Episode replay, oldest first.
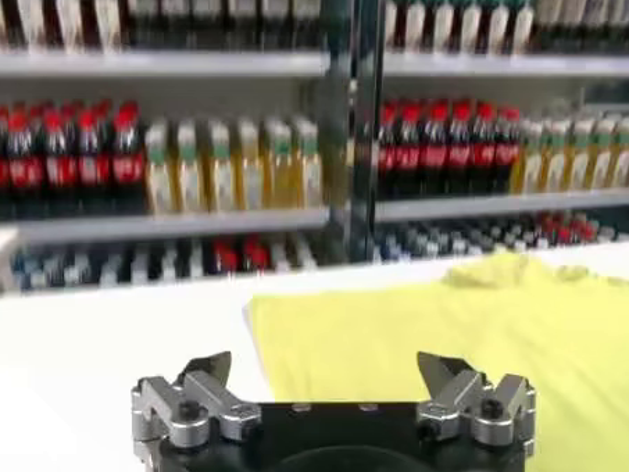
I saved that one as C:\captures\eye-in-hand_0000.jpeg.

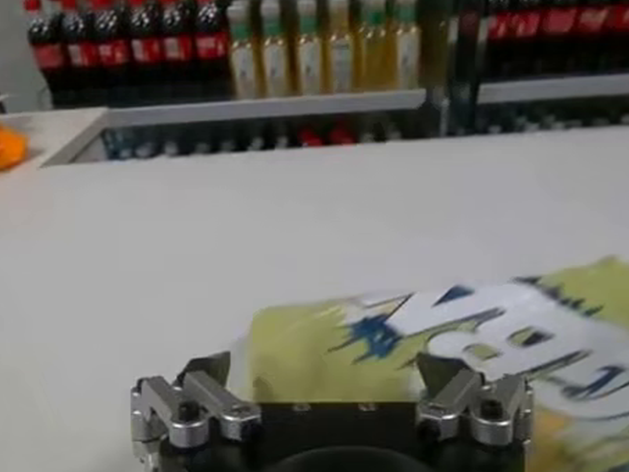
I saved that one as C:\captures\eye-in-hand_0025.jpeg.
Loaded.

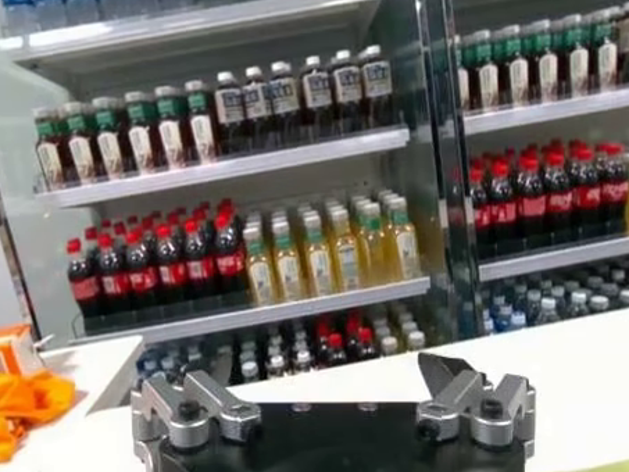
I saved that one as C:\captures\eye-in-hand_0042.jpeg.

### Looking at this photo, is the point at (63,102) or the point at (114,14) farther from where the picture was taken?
point at (63,102)

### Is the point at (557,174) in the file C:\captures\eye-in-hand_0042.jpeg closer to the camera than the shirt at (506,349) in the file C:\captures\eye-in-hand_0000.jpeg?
nope

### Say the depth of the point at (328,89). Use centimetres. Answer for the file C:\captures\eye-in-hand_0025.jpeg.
105.2

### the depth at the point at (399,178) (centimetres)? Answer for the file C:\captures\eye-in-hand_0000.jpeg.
120.3

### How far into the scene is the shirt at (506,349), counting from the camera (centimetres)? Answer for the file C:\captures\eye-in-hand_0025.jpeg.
26.2

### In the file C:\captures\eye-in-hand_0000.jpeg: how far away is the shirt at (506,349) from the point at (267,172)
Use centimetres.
76.7

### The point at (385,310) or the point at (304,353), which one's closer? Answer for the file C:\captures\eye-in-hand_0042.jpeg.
point at (304,353)

